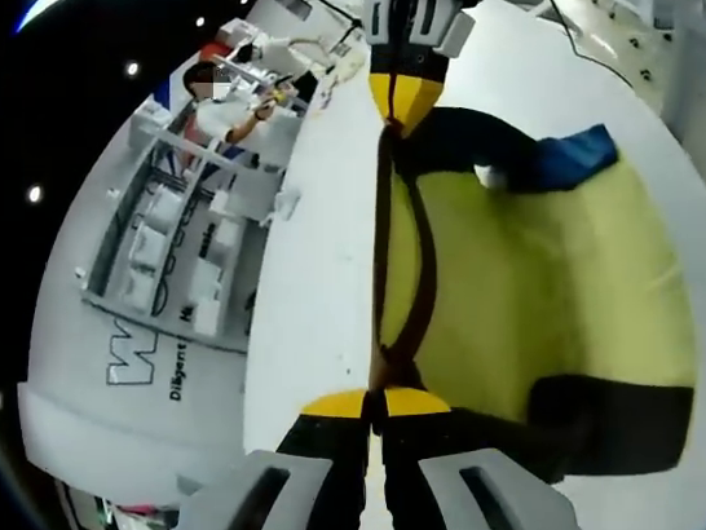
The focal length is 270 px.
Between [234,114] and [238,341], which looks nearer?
[234,114]

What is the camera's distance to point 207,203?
2.655 meters

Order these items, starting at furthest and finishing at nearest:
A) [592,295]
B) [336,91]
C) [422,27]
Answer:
[336,91] > [592,295] > [422,27]

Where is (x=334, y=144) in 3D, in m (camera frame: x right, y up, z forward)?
(-0.071, 0.413, 0.878)

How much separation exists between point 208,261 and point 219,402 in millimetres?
1264

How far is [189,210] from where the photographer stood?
2513 mm

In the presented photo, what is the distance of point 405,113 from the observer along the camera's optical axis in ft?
0.500

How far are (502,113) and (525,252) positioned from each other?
9.99 inches

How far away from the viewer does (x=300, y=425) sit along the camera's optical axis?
73mm

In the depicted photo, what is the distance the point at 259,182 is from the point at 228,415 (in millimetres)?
2092

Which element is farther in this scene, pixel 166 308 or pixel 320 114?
pixel 166 308

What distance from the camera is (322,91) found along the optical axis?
1408 millimetres

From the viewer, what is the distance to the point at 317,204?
2.618ft

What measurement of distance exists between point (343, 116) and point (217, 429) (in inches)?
99.70

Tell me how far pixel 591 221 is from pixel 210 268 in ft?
8.128

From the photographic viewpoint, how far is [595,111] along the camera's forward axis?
8.39 inches

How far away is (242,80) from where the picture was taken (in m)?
2.703

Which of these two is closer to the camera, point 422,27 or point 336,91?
point 422,27

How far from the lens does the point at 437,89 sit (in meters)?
0.135

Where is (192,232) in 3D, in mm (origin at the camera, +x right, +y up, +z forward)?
(-1666, 328, 2465)

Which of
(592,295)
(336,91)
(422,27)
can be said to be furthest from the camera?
(336,91)

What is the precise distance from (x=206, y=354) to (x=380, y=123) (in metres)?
2.392

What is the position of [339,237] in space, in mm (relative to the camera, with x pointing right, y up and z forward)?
(-32, 64, 628)
